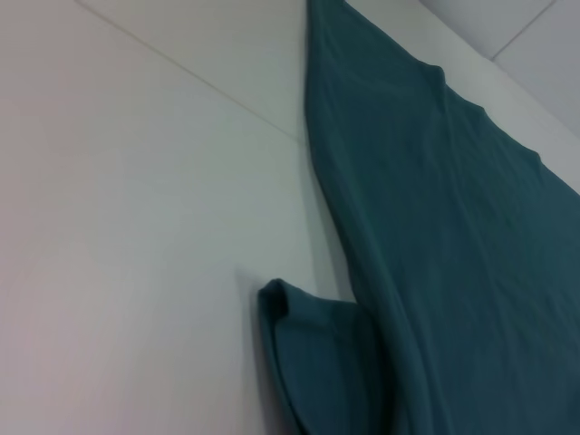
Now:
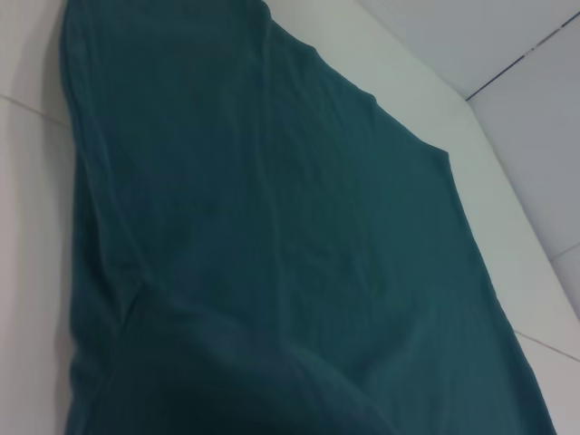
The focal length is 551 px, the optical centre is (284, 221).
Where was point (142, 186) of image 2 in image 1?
[383, 211]
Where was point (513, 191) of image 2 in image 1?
out of view
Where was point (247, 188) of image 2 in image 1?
[455, 224]
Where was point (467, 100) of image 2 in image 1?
out of view
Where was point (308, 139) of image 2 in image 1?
[492, 187]
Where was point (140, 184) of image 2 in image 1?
[381, 210]
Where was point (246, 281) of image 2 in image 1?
[472, 303]
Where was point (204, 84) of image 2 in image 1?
[407, 134]
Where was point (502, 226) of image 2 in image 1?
out of view
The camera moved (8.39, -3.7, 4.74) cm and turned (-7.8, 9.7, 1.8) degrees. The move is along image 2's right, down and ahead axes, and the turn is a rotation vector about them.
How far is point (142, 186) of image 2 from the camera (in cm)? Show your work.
In image 1: (383, 211)
Lens distortion: small
With the camera's turn undone = (383, 211) rotated by (7.8, -9.7, -1.8) degrees = (288, 134)
Disparity in x = 288 - 142 = 146 px
Pixels from centre = 288 - 284 = 4 px
Depth = (focal length * move right - pixels from centre * move ahead) / disparity = (551 * 8.39 - 4 * 4.74) / 146 = (4622.89 - 18.96) / 146 = 4603.93 / 146 = 31.5 cm
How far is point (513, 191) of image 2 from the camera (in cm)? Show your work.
In image 1: out of view, so can't triangulate
Depth ≈ 99.0 cm
